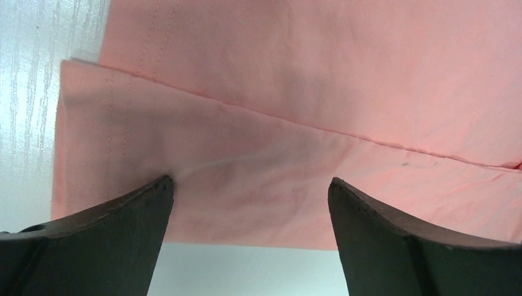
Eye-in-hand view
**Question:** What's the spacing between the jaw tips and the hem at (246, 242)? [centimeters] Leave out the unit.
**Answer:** 7

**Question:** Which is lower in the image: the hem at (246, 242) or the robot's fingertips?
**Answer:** the hem at (246, 242)

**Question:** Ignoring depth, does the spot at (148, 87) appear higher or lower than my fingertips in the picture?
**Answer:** higher

